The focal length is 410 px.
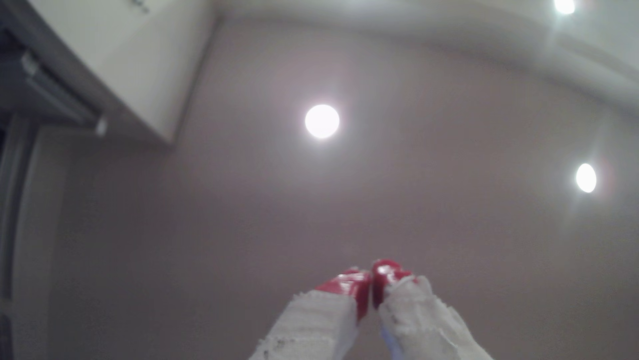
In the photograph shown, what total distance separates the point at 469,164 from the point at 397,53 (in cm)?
32.0

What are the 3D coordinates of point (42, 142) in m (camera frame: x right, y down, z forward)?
(-0.879, -0.138, 0.906)

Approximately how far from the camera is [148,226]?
87.7 cm

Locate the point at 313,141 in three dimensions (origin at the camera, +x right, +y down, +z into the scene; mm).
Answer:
(-49, -103, 909)

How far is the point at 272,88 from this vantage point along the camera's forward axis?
935 millimetres

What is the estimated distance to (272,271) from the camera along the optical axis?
2.808ft

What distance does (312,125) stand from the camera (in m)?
0.911

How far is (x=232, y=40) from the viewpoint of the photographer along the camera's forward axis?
962mm

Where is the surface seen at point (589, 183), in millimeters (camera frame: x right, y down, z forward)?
(674, -12, 894)

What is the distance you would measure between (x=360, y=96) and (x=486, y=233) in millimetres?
428

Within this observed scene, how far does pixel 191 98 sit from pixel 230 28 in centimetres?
21.6

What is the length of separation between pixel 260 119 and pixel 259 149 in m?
0.073

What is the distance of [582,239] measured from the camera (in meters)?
0.868

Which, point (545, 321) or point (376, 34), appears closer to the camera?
point (545, 321)

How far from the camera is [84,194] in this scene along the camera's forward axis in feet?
2.941

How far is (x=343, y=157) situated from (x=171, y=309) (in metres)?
0.527

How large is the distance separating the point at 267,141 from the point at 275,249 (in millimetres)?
240

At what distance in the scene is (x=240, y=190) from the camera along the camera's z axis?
89.0cm

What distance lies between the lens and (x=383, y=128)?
916 millimetres
